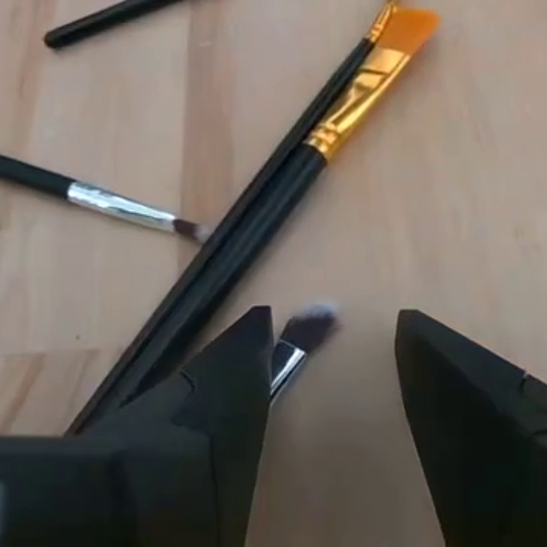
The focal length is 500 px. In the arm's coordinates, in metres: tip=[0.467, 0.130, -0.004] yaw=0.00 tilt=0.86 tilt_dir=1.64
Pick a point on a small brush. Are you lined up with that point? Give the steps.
Small brush: at (287, 362)
Spot straight below the gripper: (342, 360)
Offset right in the image ~ -0.012 m
Offset up in the image ~ 0.000 m
Image right, in the arm's axes = (cos(yaw), sin(yaw)) = (cos(0.00), sin(0.00)) = (1.000, 0.000)
Image up, in the arm's axes = (-sin(yaw), cos(yaw)) = (0.000, 1.000)
Move = offset right * image right + offset up * image up = -0.012 * (1.000, 0.000) + 0.000 * (0.000, 1.000) = (-0.012, 0.000) m
Target = tip + move = (0.467, 0.130) + (-0.012, 0.000) = (0.455, 0.130) m
Distance to move = sqrt((-0.012)**2 + 0.000**2) = 0.012 m
Lined up (within 0.02 m)? 0.012 < 0.02, so yes
